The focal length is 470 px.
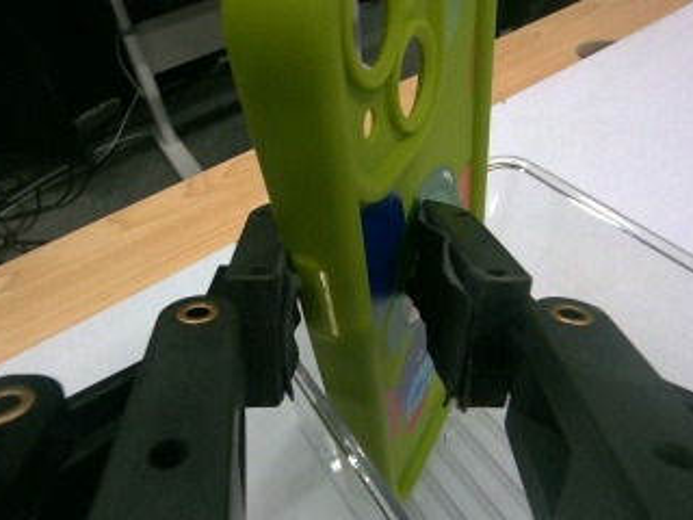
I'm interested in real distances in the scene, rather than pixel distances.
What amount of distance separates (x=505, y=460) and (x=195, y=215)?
224 mm

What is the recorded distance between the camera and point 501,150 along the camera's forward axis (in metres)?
0.28

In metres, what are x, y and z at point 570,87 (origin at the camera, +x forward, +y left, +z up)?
(0.323, -0.152, 0.117)

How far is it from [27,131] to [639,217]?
1530 millimetres

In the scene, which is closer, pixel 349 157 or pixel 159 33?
pixel 349 157

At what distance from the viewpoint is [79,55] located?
4.622ft

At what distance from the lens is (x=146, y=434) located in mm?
52

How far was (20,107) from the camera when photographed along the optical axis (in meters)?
1.24

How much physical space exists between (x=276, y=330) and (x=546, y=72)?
0.38 m

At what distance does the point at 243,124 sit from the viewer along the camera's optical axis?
1.61 metres

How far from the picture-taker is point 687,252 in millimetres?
219

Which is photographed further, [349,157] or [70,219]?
[70,219]

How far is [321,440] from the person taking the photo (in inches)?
6.68

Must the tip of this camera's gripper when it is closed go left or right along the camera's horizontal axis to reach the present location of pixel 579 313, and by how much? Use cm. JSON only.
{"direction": "right", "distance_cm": 3.8}

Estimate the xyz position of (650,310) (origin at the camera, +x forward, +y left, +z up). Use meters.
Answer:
(0.199, -0.126, -0.021)

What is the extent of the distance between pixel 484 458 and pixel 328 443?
0.05m

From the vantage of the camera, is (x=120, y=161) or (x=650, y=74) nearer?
(x=650, y=74)

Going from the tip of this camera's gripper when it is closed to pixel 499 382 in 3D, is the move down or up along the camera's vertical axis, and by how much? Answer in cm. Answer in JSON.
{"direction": "down", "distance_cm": 2.7}

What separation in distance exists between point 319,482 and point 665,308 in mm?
157

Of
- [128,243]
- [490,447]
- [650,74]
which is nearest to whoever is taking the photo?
[490,447]

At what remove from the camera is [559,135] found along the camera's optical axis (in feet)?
0.94

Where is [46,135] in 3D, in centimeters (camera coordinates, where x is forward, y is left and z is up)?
(130.9, 86.3, 35.8)

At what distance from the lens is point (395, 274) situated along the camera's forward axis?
10.5cm

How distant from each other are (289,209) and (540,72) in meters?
0.37

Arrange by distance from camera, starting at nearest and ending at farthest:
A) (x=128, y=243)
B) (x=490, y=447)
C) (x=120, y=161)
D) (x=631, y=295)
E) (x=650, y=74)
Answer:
(x=490, y=447) → (x=631, y=295) → (x=128, y=243) → (x=650, y=74) → (x=120, y=161)

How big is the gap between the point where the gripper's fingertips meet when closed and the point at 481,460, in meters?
0.10

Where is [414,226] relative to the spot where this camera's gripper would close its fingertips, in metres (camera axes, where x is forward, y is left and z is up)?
(0.002, -0.015, 0.003)
